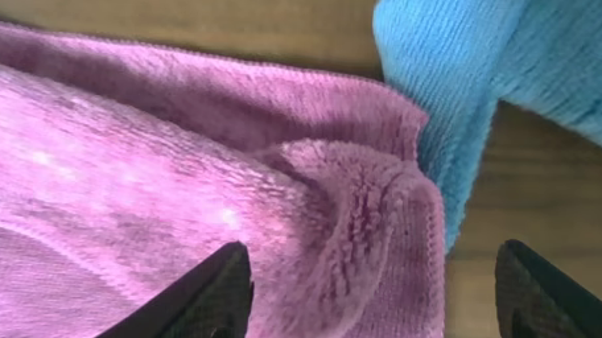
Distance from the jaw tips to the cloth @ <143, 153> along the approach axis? approximately 4.7 centimeters
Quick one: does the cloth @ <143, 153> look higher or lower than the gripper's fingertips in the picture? higher
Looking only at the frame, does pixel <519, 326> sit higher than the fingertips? no
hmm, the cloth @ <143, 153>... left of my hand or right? left
